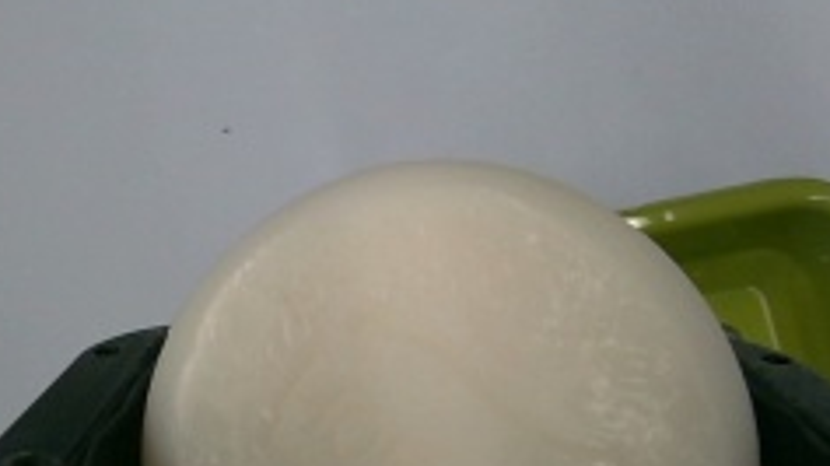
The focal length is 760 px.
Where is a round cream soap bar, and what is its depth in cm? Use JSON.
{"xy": [450, 439], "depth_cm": 7.0}
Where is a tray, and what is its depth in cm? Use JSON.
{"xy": [782, 243], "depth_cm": 16.4}
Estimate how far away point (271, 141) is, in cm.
19.8
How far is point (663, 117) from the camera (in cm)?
19.3
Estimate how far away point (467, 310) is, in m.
0.072
